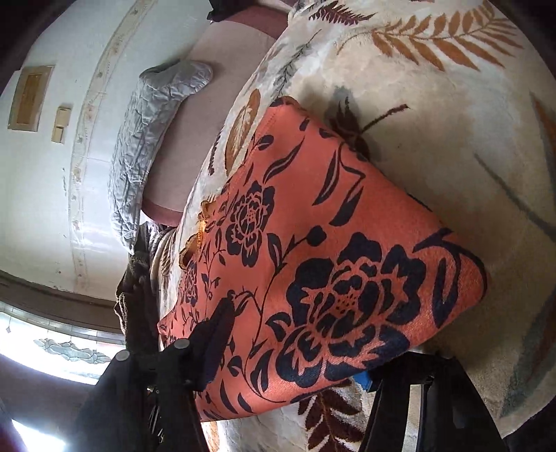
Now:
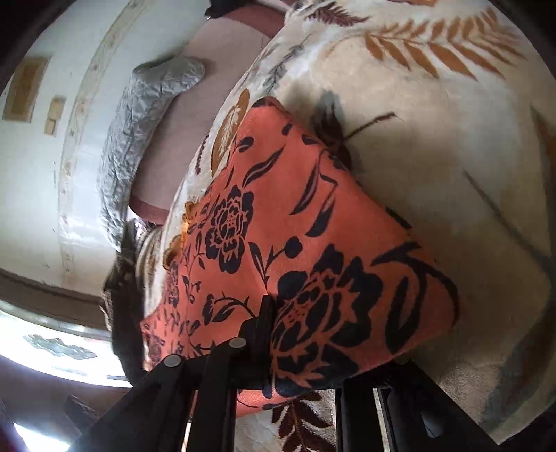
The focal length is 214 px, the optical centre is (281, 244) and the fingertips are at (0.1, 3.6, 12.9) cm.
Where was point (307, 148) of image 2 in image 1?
[325, 142]
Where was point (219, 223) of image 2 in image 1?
[238, 219]
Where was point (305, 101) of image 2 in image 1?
[319, 98]
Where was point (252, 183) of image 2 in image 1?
[273, 178]
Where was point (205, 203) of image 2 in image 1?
[223, 201]
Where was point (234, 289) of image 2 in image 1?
[254, 282]
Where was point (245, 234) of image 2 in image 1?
[264, 227]
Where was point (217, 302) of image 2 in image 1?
[237, 297]
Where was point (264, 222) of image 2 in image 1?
[285, 214]
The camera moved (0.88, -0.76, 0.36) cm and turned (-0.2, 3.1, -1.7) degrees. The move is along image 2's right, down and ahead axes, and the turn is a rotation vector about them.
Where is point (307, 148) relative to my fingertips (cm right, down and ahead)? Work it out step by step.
Same point in image 1: (325, 142)
Lens distortion: too large to triangulate
Depth: about 11.6 cm
Right of the camera: about 1.5 cm
Down from the camera: about -5.6 cm
Offset = (right, down, depth) - fingertips = (1.5, -5.6, 11.6) - (0.1, 3.6, 12.9) = (1.4, -9.2, -1.3) cm
Is that point where the fingertips would close? no
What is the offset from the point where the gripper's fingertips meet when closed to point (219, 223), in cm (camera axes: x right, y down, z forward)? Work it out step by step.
Same point in image 1: (238, 219)
Lens distortion: too large to triangulate
Depth: about 18.9 cm
Right of the camera: about -5.7 cm
Down from the camera: about -1.9 cm
Offset = (right, down, depth) - fingertips = (-5.7, -1.9, 18.9) - (0.1, 3.6, 12.9) = (-5.8, -5.5, 6.0) cm
Is that point where the fingertips would close? no
